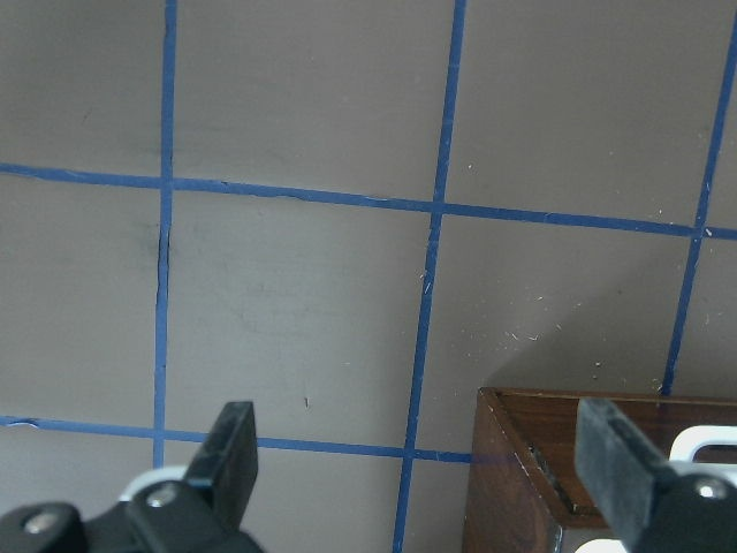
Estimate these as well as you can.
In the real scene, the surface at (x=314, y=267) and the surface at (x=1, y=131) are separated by 28.9 cm, point to point.
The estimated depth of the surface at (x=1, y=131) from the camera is 45.5 cm.
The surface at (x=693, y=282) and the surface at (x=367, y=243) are 30.3 cm apart.
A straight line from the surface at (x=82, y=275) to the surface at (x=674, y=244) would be 53.3 cm long.
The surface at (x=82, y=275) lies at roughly 47.9 cm from the camera.
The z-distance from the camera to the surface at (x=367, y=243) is 48.1 cm.
